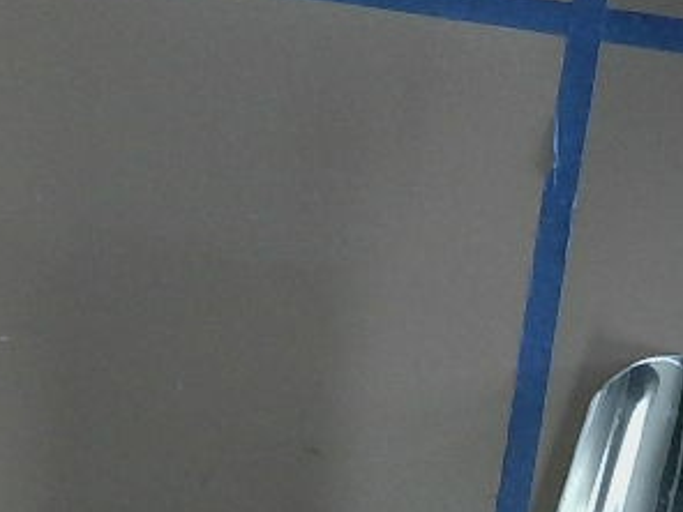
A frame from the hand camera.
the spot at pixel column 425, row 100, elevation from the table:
0 cm
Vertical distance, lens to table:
32 cm
